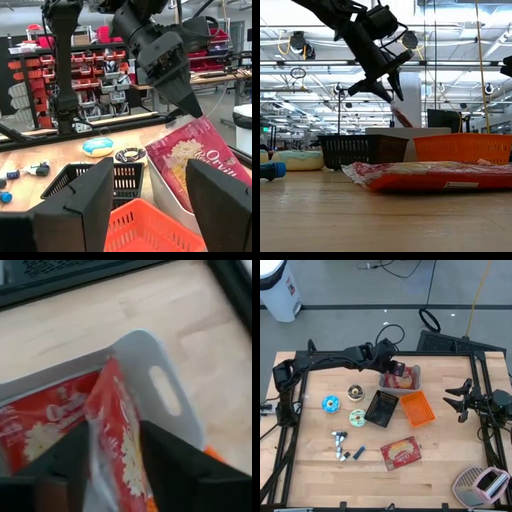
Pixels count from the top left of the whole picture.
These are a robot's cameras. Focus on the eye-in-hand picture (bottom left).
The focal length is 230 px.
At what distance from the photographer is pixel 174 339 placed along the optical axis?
0.355 m

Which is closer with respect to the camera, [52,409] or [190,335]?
[52,409]

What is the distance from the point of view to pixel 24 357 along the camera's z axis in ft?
0.786

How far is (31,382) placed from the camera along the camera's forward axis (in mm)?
209

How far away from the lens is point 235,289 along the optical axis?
438 millimetres

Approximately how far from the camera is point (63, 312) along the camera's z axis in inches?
10.89

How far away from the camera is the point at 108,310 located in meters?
0.309

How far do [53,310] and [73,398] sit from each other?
11.7cm

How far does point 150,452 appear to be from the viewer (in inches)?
3.65

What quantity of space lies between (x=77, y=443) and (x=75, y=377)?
175mm

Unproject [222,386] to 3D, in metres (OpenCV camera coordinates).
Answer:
(0.149, 0.002, 0.379)

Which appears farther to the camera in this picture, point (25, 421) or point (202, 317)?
point (202, 317)

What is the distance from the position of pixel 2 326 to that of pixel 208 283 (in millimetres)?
358

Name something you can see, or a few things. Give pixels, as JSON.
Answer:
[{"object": "red popcorn packet", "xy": [116, 428]}]

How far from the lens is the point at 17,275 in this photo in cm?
24.9

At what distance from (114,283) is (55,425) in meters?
0.221

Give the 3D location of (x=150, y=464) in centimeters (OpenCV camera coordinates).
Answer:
(0.9, 3.2, 9.3)

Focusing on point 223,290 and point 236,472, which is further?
point 223,290
